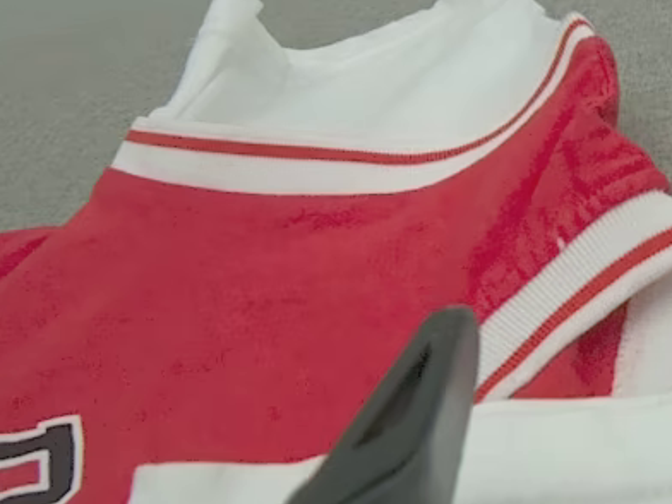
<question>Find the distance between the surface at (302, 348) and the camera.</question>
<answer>~21.0 cm</answer>
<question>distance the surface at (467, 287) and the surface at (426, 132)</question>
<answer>~7.0 cm</answer>
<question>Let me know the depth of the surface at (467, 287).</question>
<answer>~18.9 cm</answer>
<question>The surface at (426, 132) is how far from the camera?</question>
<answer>~24.4 cm</answer>
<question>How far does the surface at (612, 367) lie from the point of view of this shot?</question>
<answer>~16.0 cm</answer>
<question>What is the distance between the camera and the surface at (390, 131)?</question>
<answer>~25.3 cm</answer>
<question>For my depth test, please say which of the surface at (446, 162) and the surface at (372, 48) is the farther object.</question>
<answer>the surface at (372, 48)</answer>
